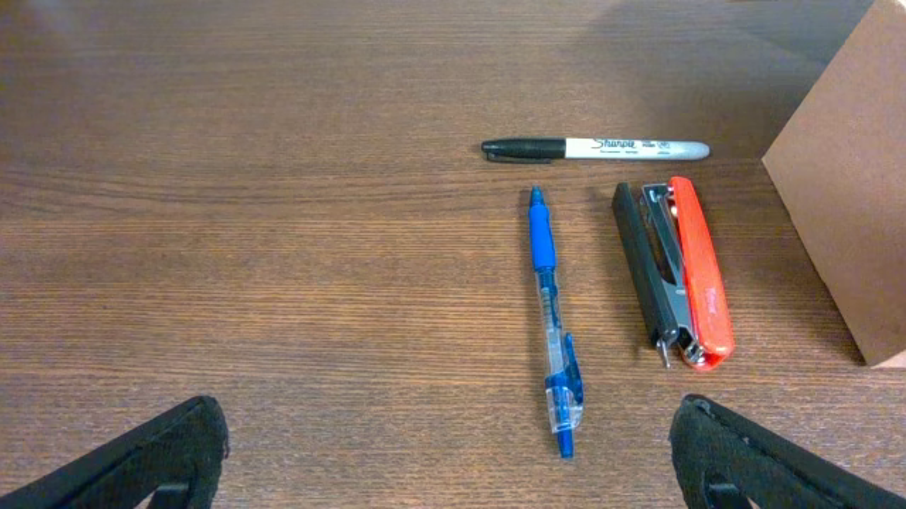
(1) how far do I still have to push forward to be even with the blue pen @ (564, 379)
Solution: Looks like 0.086m.
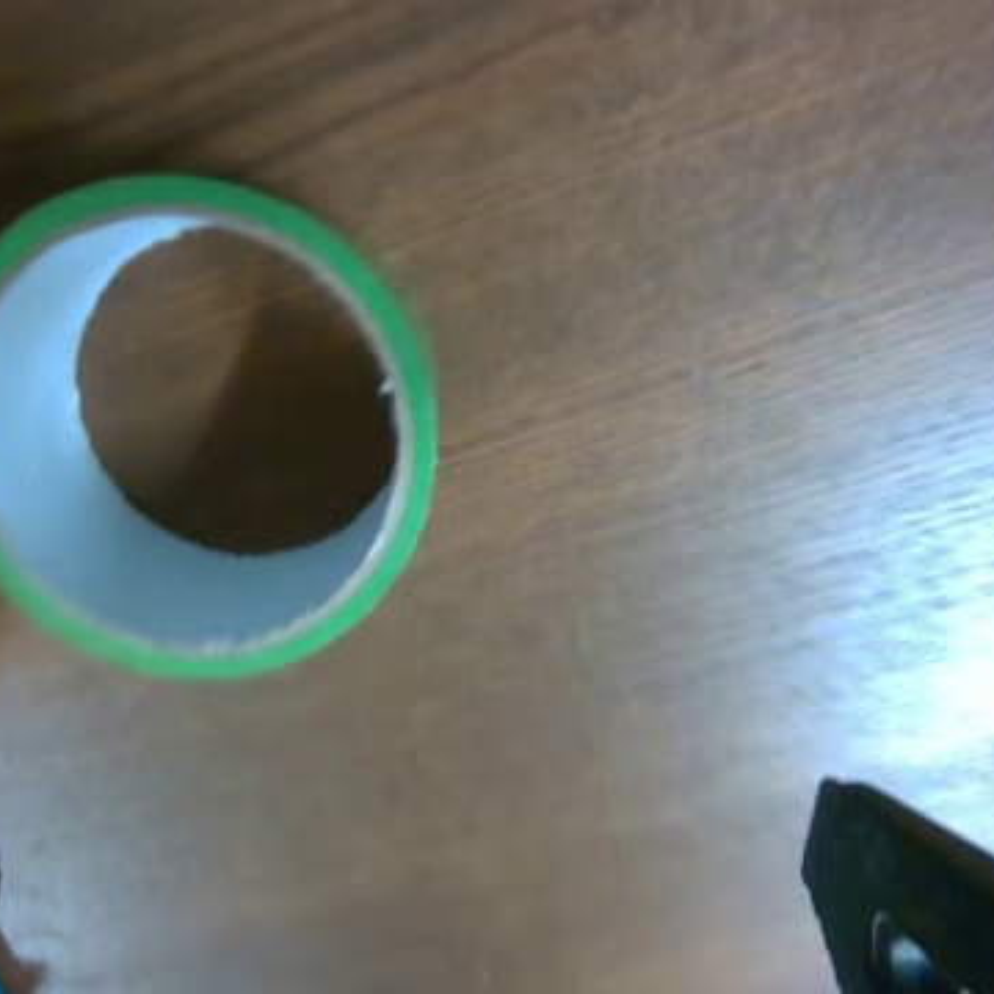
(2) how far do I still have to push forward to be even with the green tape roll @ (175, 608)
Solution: Looks like 0.086m.
